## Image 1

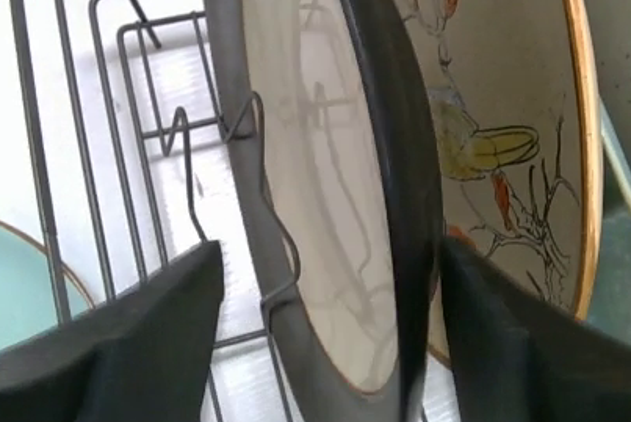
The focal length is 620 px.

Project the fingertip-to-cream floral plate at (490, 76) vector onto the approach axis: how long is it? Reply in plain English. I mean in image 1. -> The forward offset of the cream floral plate at (490, 76) from the gripper's fingertips along the gripper's pointing direction is 7.9 centimetres.
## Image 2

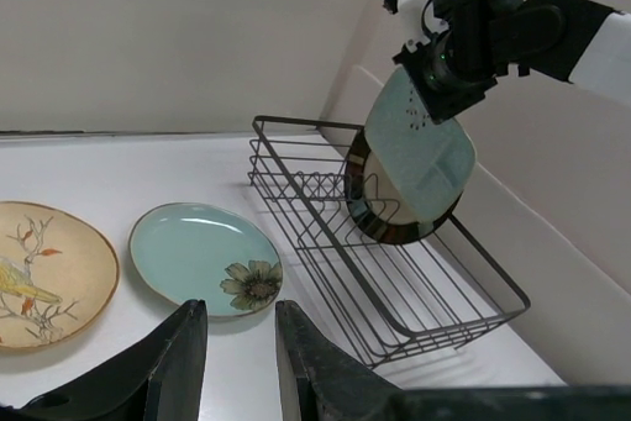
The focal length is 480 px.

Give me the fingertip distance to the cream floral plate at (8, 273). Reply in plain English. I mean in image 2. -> The separation between the fingertips and the cream floral plate at (8, 273) measures 42.8 centimetres.
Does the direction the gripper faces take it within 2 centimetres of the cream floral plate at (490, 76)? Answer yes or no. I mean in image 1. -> no
